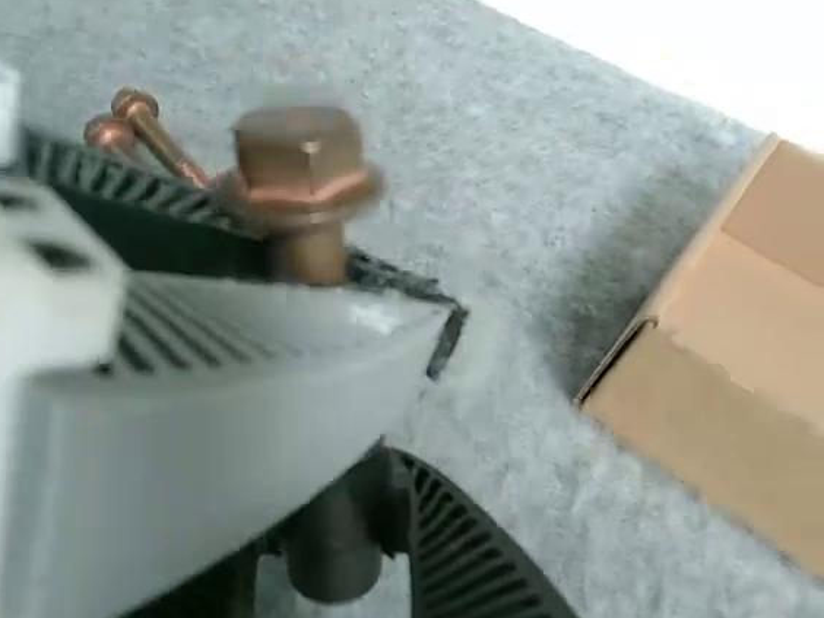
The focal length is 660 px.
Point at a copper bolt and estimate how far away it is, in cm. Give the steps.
Position in the image: (303, 178)
Edge pixels: (273, 272), (323, 107)
Span in pixels = √((323 - 273)² + (272 - 107)²) = 172 px
True span ≈ 2.6 cm
Depth = focal length × true span / span in pixels = 660 × 2.6 / 172 = 10.0 cm
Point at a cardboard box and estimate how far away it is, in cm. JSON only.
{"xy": [709, 384], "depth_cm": 18.4}
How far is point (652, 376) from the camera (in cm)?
19.3
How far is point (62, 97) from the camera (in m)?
0.28
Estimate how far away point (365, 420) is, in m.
0.08
